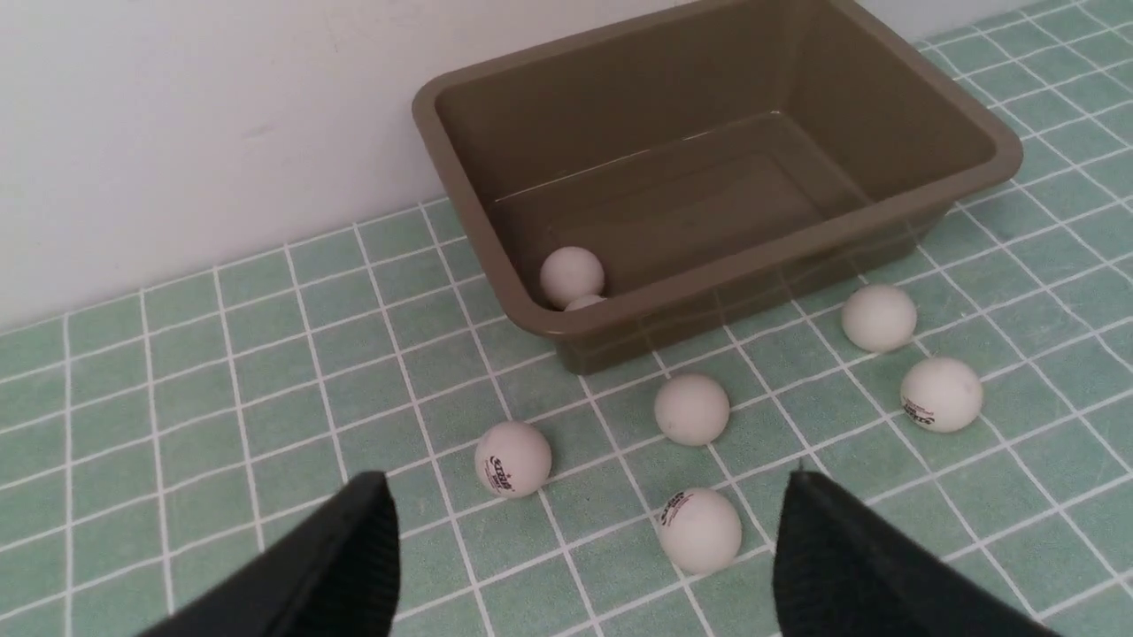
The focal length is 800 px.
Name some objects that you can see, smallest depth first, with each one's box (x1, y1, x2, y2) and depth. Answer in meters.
- white ball: [659, 488, 743, 574], 0.372 m
- white ball: [474, 421, 551, 498], 0.400 m
- white ball: [900, 357, 983, 433], 0.413 m
- white ball: [654, 373, 730, 446], 0.415 m
- white ball: [842, 285, 917, 353], 0.447 m
- white ball: [540, 247, 605, 309], 0.484 m
- brown plastic bin: [413, 0, 1021, 373], 0.581 m

